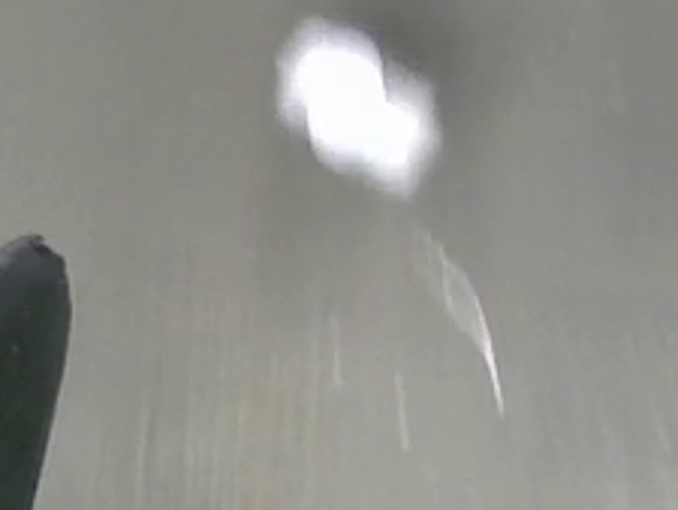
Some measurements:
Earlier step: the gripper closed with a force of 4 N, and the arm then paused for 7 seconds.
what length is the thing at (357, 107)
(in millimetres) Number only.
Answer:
45
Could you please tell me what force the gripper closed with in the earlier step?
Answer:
The gripper closed with a force of 4 N.
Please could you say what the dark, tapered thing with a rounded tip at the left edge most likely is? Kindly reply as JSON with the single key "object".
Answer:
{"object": "gripper finger"}
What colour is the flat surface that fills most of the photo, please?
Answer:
The surface is grey.
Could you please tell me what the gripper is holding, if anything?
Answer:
The gripper isn't holding anything that can be seen in the photo.
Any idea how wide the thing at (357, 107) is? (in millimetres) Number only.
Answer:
29
